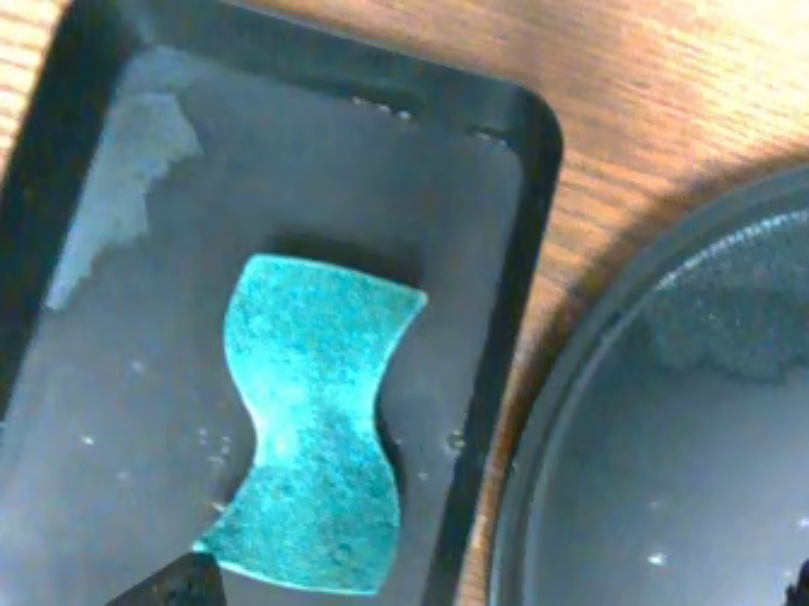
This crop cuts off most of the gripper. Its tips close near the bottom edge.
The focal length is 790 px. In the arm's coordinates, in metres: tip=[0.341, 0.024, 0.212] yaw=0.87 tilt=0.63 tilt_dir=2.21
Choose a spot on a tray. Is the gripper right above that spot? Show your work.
Tray: pixel (237, 136)
Going straight down, the gripper lands at: (412, 489)
Offset right in the image ≈ -0.075 m
Offset up in the image ≈ 0.141 m
Image right, in the arm's axes = (cos(yaw), sin(yaw)) = (cos(0.87), sin(0.87)) = (0.645, 0.764)
Image up, in the arm's axes = (-sin(yaw), cos(yaw)) = (-0.764, 0.645)
Move = offset right × image right + offset up × image up = -0.075 × (0.645, 0.764) + 0.141 × (-0.764, 0.645) = (-0.156, 0.034) m
New position = tip + move = (0.341, 0.024) + (-0.156, 0.034) = (0.185, 0.058) m
Distance to move = √((-0.156)² + 0.034²) = 0.160 m
Lined up (within 0.02 m)? 0.160 ≥ 0.02, so no
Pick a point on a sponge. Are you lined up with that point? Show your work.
Sponge: pixel (317, 319)
Going straight down, the gripper lands at: (412, 489)
Offset right in the image ≈ -0.037 m
Offset up in the image ≈ 0.061 m
Image right, in the arm's axes = (cos(yaw), sin(yaw)) = (cos(0.87), sin(0.87)) = (0.645, 0.764)
Image up, in the arm's axes = (-sin(yaw), cos(yaw)) = (-0.764, 0.645)
Move = offset right × image right + offset up × image up = -0.037 × (0.645, 0.764) + 0.061 × (-0.764, 0.645) = (-0.070, 0.011) m
New position = tip + move = (0.341, 0.024) + (-0.070, 0.011) = (0.271, 0.035) m
Distance to move = √((-0.070)² + 0.011²) = 0.071 m
Lined up (within 0.02 m)? 0.071 ≥ 0.02, so no
